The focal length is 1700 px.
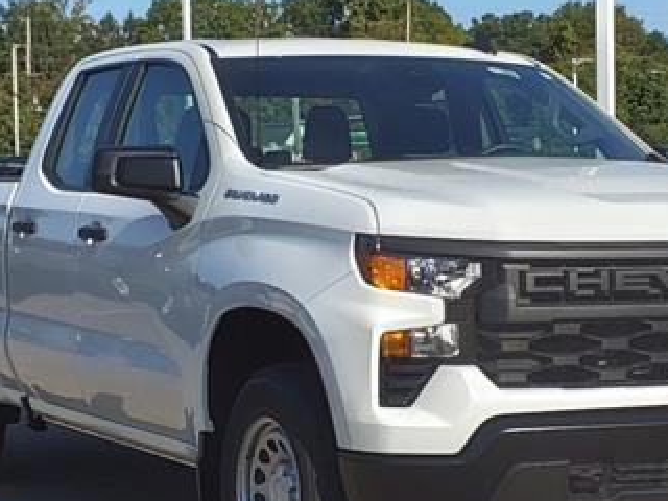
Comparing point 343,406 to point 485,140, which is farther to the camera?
point 485,140

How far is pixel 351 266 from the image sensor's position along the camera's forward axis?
17.0 feet

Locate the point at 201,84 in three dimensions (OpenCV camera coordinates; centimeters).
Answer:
(-50, -63, 649)

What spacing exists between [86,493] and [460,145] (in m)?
2.92

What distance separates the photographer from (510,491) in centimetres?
497

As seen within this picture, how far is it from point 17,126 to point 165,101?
73.2 m

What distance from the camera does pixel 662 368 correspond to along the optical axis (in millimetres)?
5121

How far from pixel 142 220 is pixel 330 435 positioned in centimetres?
153

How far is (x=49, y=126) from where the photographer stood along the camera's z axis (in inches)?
303

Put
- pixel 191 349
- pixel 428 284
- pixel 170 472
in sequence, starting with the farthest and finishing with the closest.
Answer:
pixel 170 472
pixel 191 349
pixel 428 284

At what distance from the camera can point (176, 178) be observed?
6.08 metres

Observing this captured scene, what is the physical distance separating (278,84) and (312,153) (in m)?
0.46

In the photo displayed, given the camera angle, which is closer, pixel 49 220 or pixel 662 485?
pixel 662 485

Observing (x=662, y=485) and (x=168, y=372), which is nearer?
(x=662, y=485)

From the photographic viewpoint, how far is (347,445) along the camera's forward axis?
5.14m

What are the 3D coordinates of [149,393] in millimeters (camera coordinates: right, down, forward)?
(-693, 537, 6424)

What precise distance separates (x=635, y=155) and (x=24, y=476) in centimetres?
387

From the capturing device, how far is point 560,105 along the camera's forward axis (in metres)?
6.97

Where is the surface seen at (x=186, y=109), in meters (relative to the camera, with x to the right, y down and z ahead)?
(-0.57, -0.54, 6.58)

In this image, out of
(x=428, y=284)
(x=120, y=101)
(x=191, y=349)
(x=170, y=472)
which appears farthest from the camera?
(x=170, y=472)

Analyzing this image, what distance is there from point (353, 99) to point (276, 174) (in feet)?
2.59

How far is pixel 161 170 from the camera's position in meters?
6.06

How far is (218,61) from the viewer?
6.58 meters
